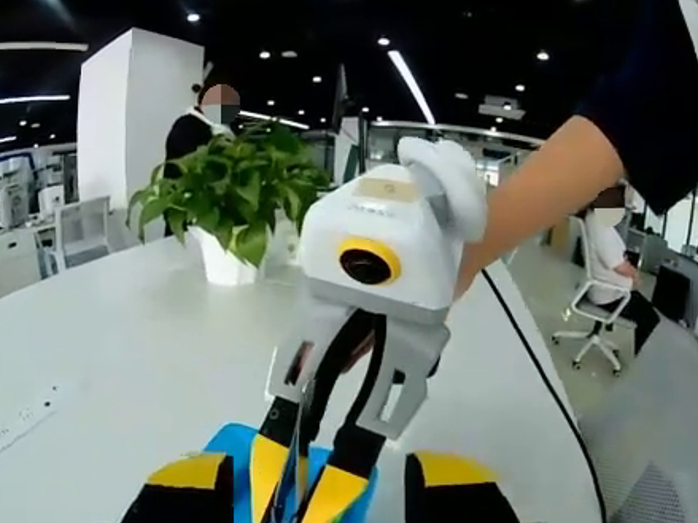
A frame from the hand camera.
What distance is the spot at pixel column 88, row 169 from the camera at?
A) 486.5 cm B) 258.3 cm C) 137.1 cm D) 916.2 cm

B)

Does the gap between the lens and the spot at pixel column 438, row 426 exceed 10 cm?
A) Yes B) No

A)

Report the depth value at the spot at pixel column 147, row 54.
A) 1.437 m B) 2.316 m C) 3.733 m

B)

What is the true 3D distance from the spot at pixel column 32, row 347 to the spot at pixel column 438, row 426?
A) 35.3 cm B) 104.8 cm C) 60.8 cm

C)

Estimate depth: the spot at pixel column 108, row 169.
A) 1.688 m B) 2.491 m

B)

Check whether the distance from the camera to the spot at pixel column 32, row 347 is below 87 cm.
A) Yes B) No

A)

